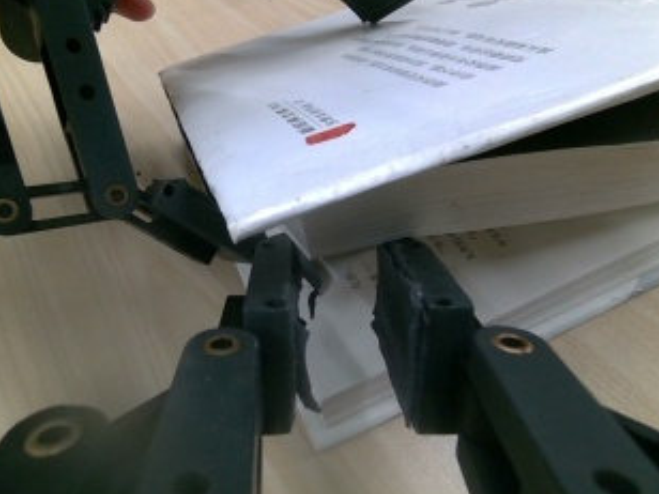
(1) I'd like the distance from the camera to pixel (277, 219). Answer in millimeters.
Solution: 65 mm
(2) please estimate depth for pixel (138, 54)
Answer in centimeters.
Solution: 25.1 cm
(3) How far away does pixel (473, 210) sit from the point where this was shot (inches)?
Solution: 3.8 in
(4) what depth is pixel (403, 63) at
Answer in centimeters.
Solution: 10.2 cm
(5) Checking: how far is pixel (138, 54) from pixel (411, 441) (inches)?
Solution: 9.4 in
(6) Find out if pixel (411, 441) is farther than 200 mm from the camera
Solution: no
